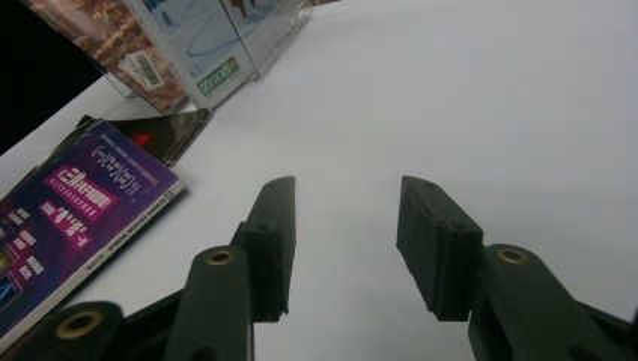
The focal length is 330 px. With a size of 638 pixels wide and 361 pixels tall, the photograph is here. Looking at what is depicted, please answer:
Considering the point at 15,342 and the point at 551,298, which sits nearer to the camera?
the point at 551,298

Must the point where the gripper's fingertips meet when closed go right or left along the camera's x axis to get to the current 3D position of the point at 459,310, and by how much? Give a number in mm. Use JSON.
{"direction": "right", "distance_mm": 24}

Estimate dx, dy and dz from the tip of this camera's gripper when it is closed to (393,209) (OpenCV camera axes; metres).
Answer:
(0.030, 0.008, 0.056)

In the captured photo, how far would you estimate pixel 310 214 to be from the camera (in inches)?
7.32

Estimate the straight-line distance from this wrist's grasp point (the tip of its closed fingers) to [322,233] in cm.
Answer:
6.6

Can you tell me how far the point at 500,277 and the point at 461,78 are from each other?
7.52 inches

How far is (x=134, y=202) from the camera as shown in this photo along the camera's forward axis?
23.3 cm

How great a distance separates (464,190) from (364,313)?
77 mm

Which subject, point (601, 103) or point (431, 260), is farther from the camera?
point (601, 103)

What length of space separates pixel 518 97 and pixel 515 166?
0.055 m

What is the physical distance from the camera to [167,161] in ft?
0.895

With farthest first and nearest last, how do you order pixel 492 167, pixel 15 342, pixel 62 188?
pixel 62 188 → pixel 15 342 → pixel 492 167

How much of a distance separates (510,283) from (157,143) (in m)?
0.311

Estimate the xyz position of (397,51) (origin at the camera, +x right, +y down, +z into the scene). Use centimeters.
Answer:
(6.6, -10.7, 27.1)

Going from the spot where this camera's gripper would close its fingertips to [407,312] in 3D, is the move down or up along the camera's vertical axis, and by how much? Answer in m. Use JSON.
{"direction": "down", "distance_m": 0.047}

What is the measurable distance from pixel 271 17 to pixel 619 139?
0.305m

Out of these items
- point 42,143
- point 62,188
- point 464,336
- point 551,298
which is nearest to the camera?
point 551,298

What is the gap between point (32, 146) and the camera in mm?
434

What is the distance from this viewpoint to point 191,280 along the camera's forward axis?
2.45 inches

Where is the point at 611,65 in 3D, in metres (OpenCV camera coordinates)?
(0.164, -0.065, 0.182)

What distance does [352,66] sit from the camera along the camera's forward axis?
281mm

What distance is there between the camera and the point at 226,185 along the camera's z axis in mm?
231

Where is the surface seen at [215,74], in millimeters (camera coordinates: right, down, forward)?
(-96, -99, 304)

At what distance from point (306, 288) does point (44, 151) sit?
430 mm

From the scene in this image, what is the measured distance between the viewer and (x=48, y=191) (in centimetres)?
29.5

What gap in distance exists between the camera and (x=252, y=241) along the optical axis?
73 millimetres

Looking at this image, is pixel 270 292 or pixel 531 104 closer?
pixel 270 292
